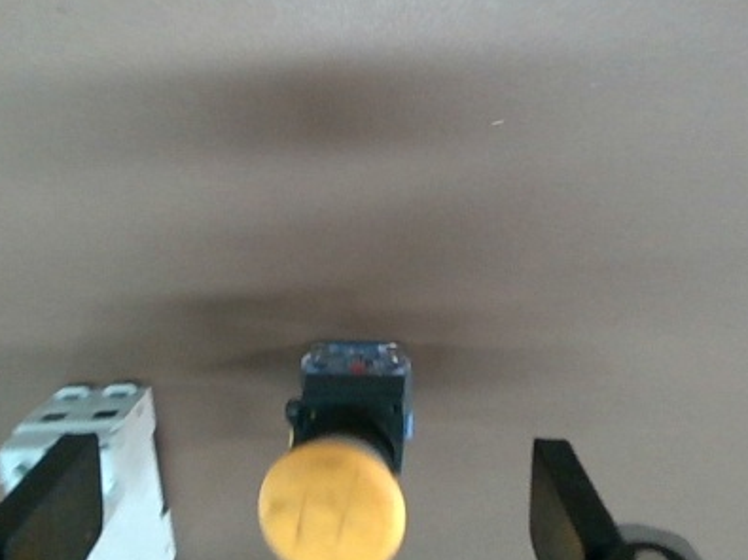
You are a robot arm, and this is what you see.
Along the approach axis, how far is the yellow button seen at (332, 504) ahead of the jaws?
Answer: 2.0 cm.
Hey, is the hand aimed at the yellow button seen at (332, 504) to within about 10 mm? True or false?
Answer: False.
